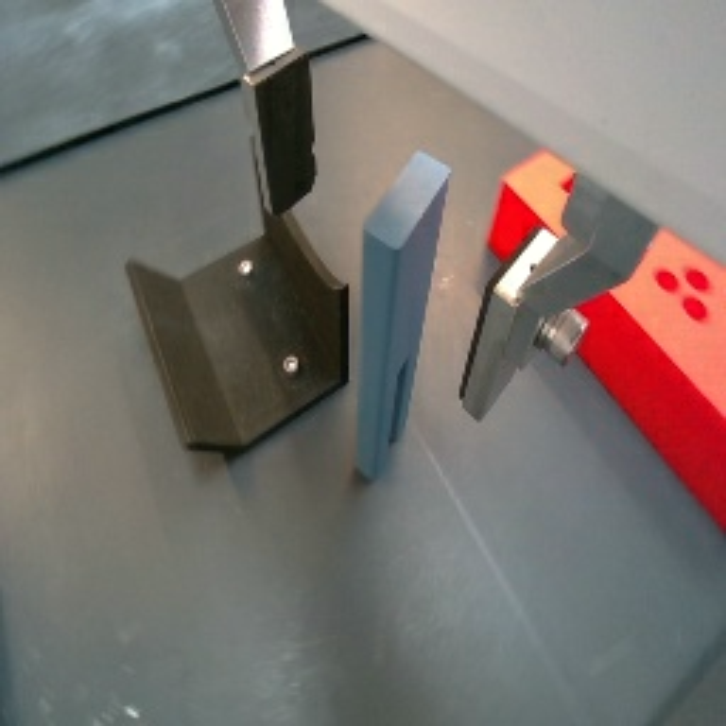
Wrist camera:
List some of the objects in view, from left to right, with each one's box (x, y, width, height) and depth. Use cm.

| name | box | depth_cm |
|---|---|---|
| black metal bracket | [128, 213, 221, 238] | 30.8 |
| blue rectangular block | [357, 153, 94, 326] | 15.2 |
| red block | [488, 153, 238, 374] | 26.0 |

